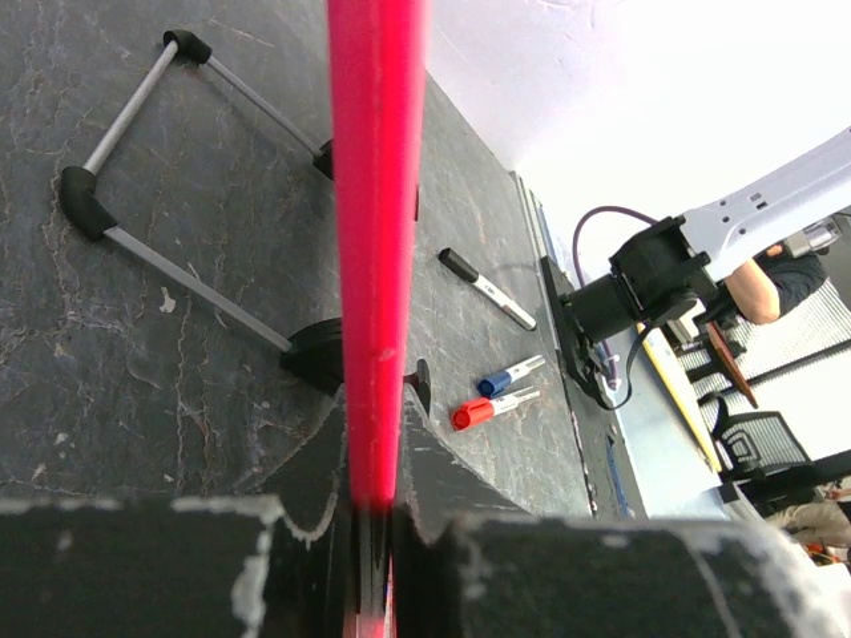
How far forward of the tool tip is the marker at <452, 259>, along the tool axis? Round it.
0.24 meters
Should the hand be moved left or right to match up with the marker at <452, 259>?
Right
